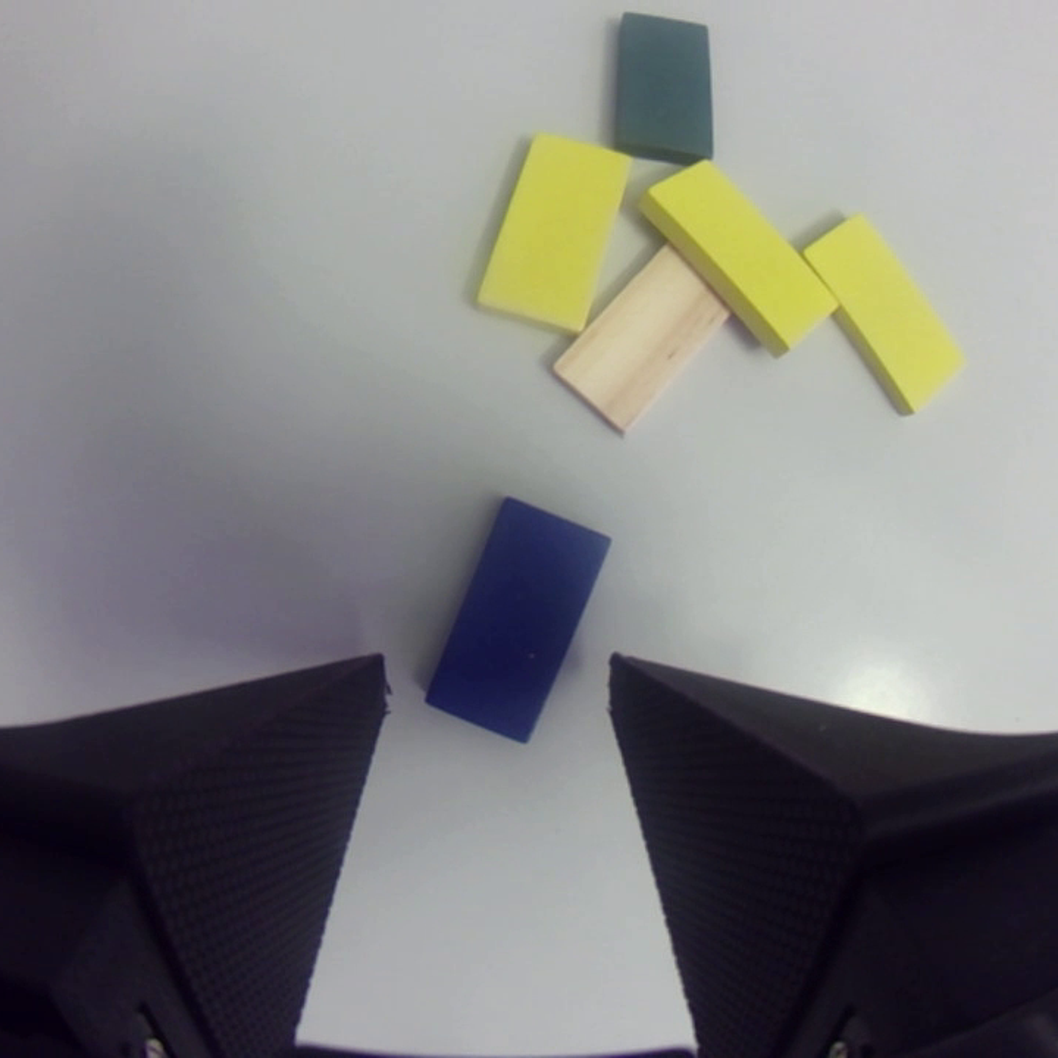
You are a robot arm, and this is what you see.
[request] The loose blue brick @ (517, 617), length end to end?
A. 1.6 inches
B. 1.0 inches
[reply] A
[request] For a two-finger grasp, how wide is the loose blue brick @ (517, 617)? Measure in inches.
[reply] 0.8 inches
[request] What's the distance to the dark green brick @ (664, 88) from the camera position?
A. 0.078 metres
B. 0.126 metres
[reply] B
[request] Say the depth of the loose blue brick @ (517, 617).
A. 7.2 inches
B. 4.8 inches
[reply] B
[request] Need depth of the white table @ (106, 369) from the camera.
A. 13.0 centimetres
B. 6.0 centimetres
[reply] A
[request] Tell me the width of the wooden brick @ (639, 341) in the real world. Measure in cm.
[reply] 1.9 centimetres
